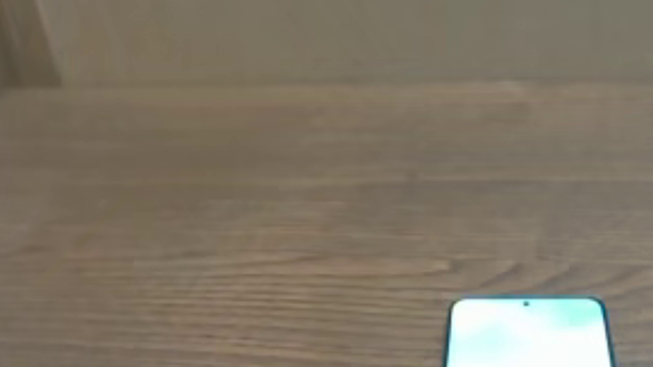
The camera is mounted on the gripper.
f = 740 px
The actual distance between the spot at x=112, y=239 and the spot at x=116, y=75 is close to 28 centimetres.
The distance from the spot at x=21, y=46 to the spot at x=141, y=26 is 13 centimetres.
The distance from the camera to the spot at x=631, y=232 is 40 centimetres.
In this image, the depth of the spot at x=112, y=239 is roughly 49 centimetres.
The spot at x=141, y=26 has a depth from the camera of 69 centimetres.
